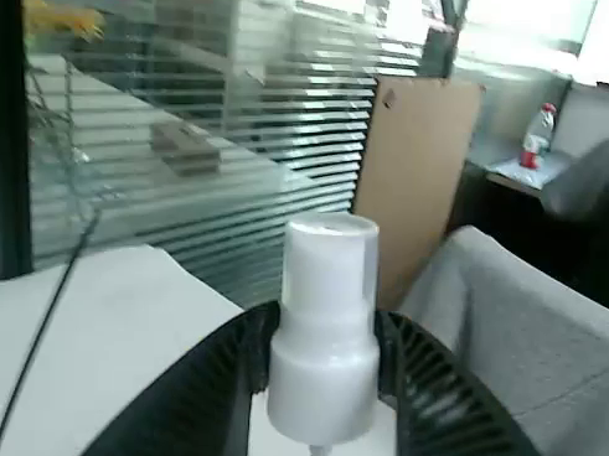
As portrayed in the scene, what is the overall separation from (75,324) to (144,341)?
0.079 meters

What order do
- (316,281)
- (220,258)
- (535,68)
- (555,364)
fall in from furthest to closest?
(535,68), (220,258), (555,364), (316,281)

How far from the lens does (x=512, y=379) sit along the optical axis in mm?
491

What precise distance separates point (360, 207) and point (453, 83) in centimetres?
33.3

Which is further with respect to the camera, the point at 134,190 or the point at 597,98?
the point at 597,98

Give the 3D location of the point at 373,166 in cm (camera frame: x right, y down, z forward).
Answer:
(13.2, -11.7, 105.6)

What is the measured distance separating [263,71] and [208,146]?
13.8cm

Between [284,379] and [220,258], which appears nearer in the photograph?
[284,379]

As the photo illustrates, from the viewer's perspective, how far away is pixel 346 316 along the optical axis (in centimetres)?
11.8

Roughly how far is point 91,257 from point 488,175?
101.3cm

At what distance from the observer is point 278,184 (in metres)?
0.946

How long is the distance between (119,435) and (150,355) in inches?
21.31

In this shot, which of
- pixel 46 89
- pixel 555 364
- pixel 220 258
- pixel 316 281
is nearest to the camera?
pixel 316 281

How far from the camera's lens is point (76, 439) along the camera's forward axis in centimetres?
49.2

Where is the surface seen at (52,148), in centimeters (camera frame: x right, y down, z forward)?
(-28.8, -9.2, 66.9)

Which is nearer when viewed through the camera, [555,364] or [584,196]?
[555,364]

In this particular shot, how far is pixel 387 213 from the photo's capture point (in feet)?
3.759

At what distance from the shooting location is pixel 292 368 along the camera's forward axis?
12.0 centimetres

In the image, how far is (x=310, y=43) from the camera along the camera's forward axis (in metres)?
0.874

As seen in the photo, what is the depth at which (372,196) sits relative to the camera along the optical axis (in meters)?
1.087

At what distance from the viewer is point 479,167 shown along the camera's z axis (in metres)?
1.393

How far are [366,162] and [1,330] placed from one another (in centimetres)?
64.9

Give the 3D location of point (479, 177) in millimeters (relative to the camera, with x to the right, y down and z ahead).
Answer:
(450, -130, 1414)
